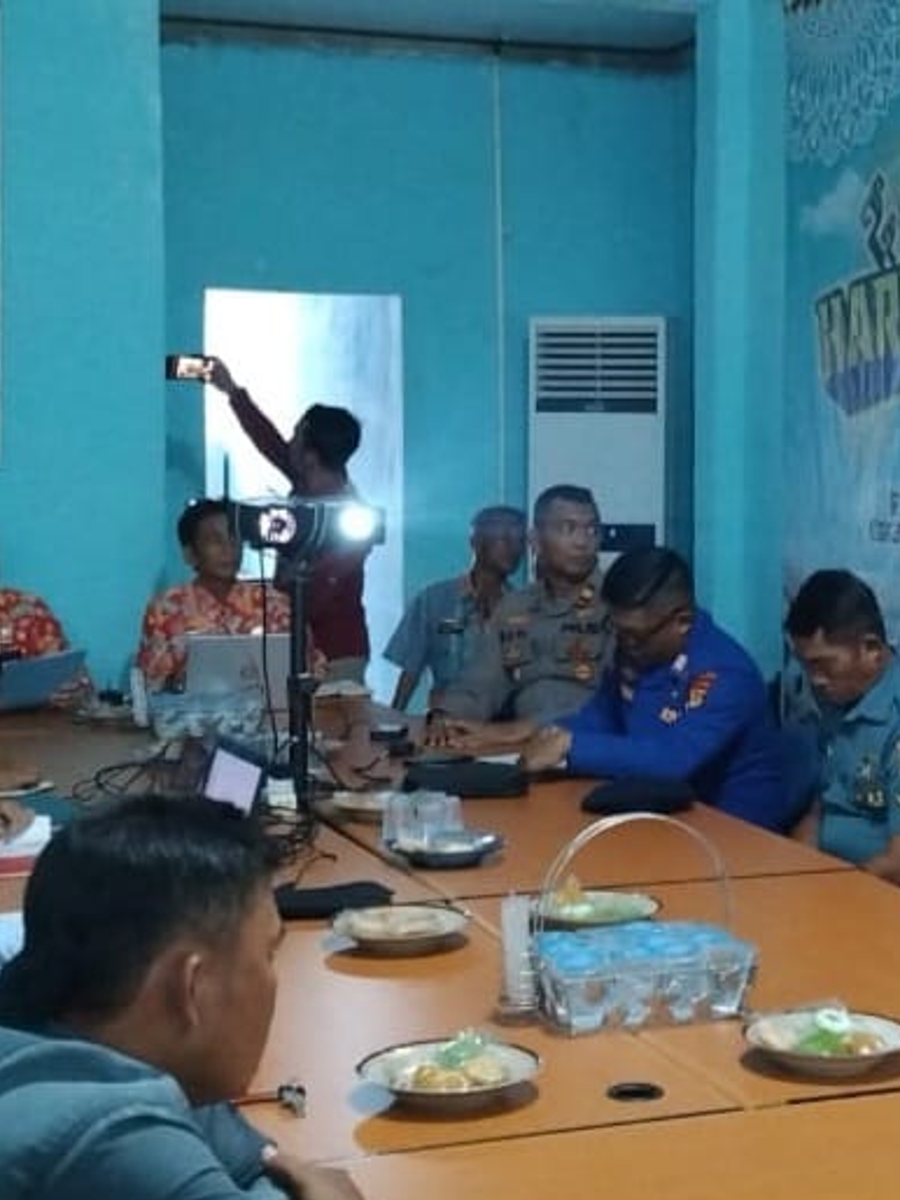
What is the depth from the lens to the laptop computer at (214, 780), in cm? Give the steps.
Edge pixels: (158, 760), (267, 792)
True size across the line of sight: about 20.9 cm
Size in pixels = sqrt((267 - 158)^2 + (792 - 760)^2) = 114 px
Focal length: about 2100 px
Depth = focal length * true size / size in pixels = 2100 * 20.9 / 114 = 385.0 cm
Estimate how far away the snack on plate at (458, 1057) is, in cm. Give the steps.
Edge pixels: (394, 1079), (506, 1063)
True size across the line of sight: about 12.6 cm
Size in pixels = sqrt((506 - 394)^2 + (1079 - 1063)^2) = 113 px
Depth = focal length * true size / size in pixels = 2100 * 12.6 / 113 = 234.2 cm
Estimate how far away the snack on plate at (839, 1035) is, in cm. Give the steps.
Edge pixels: (797, 1036), (883, 1036)
True size across the line of sight: about 10.2 cm
Size in pixels = 883 - 797 = 86 px
Depth = focal length * true size / size in pixels = 2100 * 10.2 / 86 = 249.1 cm
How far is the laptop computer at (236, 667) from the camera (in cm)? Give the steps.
Edge pixels: (183, 672), (290, 672)
True size across the line of sight: about 26.6 cm
Size in pixels = 290 - 183 = 107 px
Depth = focal length * true size / size in pixels = 2100 * 26.6 / 107 = 522.1 cm
